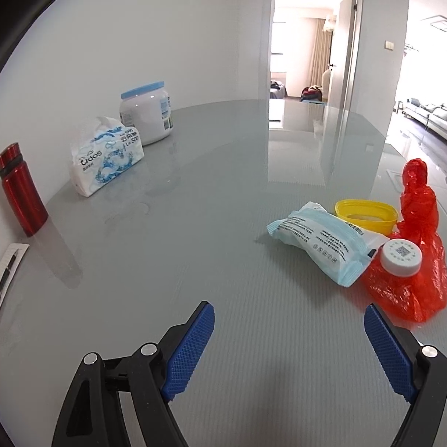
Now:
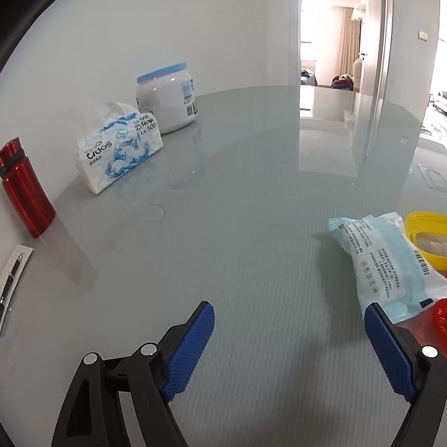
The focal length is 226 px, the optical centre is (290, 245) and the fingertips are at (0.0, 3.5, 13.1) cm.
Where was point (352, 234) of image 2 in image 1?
[294, 230]
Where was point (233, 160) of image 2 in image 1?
[204, 167]
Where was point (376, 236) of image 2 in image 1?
[313, 224]
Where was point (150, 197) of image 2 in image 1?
[133, 201]
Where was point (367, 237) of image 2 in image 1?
[307, 227]
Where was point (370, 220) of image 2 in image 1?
[300, 213]
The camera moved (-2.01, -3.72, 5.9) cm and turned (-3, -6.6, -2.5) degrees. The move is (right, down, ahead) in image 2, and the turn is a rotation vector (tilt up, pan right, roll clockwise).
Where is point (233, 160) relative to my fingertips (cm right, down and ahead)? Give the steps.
In image 1: (204, 167)
Lens distortion: too large to triangulate
Depth by eye ≈ 30.0 cm
Right of the camera ≈ -8.1 cm
Down from the camera ≈ -12.1 cm
From the fingertips = (right, down, depth) - fingertips = (-8.1, -12.1, 30.0) - (0.0, 3.5, 13.1) = (-8.1, -15.6, 16.9) cm
Is that point where the fingertips would close? no
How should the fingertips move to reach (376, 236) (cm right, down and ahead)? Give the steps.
In image 1: (313, 224)
Lens distortion: too large to triangulate
Depth by eye ≈ 16.0 cm
Right of the camera ≈ 6.5 cm
Down from the camera ≈ -0.6 cm
From the fingertips = (right, down, depth) - fingertips = (6.5, -0.6, 16.0) - (0.0, 3.5, 13.1) = (6.5, -4.1, 2.9) cm
Is that point where the fingertips would close? no
